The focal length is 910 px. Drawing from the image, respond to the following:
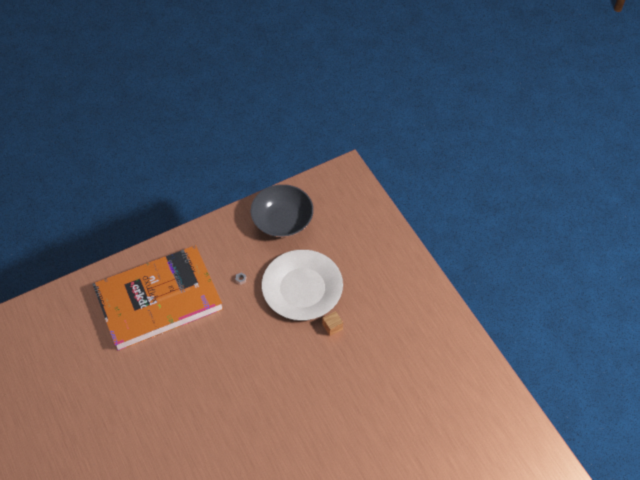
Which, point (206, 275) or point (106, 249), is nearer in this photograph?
point (206, 275)

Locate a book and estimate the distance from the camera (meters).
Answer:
(157, 297), 1.741 meters

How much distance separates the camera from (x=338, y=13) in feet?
10.029

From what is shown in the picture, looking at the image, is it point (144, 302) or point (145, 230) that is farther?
point (145, 230)

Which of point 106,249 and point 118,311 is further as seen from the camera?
point 106,249

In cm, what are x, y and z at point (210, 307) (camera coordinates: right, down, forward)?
(-20.8, 12.8, 173.0)

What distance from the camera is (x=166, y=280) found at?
69.34 inches

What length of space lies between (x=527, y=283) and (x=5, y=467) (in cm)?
146.7

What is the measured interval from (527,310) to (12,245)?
143.7 centimetres

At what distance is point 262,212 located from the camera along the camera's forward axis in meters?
1.863

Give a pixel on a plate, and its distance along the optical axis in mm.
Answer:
(302,284), 1779 mm

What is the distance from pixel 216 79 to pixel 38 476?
161.6cm

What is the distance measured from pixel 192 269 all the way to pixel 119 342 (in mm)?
200

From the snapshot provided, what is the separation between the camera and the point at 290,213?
73.57 inches

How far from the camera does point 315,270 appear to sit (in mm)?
1795

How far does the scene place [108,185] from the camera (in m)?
2.674

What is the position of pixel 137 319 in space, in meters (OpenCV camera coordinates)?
(-0.343, 0.150, 1.716)

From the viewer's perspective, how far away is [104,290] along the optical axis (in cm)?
174.9

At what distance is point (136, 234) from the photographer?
2.583 m
